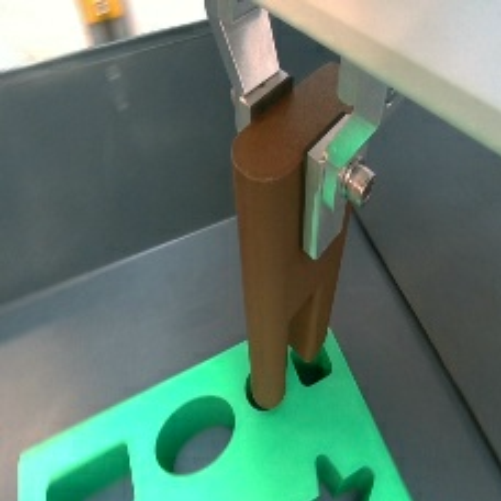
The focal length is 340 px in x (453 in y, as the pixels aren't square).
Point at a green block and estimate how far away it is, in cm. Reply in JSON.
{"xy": [264, 482], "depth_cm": 22.4}
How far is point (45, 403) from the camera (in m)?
0.30
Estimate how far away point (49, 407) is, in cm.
29.7
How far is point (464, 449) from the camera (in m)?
0.28
